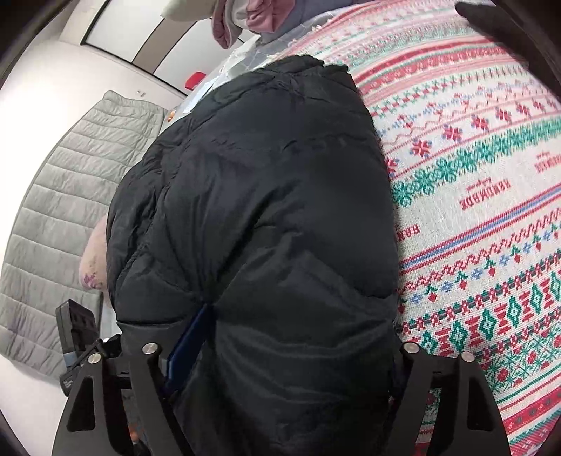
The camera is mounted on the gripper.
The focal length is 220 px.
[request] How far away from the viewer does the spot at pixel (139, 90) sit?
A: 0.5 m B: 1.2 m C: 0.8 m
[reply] B
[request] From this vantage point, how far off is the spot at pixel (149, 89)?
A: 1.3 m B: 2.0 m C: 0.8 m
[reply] A
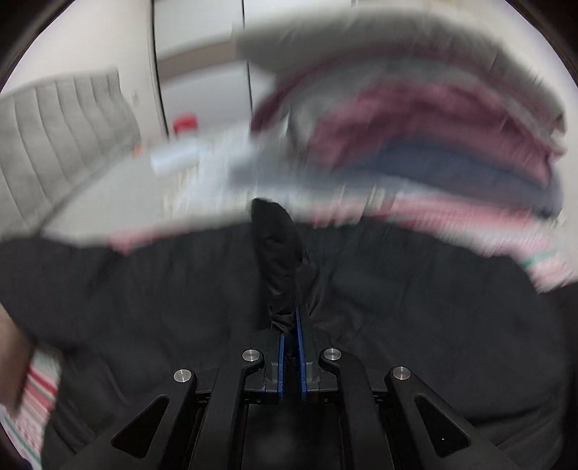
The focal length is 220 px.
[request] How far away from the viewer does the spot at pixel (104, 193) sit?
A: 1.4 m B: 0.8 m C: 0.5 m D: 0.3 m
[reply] C
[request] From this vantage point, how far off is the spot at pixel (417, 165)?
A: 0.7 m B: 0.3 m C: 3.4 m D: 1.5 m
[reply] B
